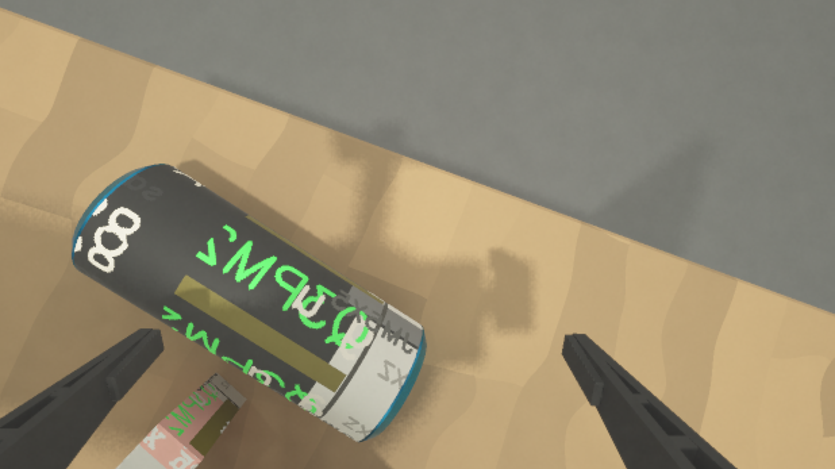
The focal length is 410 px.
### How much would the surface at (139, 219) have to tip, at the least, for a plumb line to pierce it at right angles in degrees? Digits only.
15

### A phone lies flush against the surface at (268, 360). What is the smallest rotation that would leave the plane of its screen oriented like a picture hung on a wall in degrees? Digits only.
65

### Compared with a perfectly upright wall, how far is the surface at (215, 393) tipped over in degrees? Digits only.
0

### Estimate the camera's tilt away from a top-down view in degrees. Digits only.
8

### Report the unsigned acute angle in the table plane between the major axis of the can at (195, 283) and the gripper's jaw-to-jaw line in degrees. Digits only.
32

